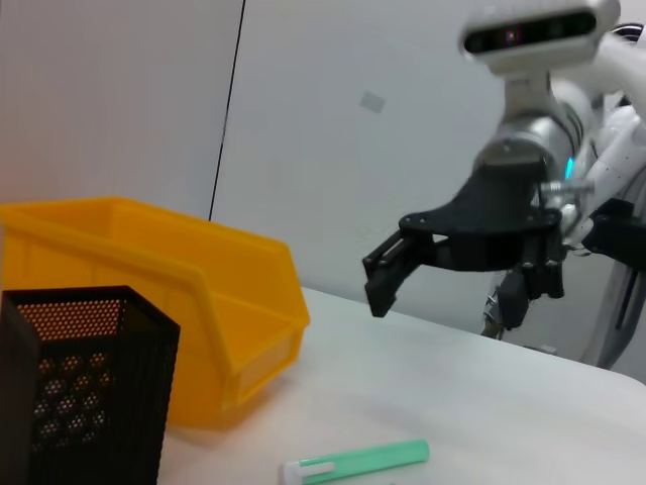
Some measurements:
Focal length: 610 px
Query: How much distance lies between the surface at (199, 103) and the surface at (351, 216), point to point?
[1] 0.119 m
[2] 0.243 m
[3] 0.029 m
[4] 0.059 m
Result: [2] 0.243 m
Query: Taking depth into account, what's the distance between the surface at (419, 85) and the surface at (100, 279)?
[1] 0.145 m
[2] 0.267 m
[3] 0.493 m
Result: [3] 0.493 m
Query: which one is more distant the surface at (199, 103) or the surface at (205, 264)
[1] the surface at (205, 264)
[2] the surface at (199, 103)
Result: [2] the surface at (199, 103)
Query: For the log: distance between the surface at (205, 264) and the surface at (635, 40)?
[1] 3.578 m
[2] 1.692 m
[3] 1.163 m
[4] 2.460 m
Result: [2] 1.692 m
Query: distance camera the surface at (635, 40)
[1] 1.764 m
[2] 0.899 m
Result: [1] 1.764 m
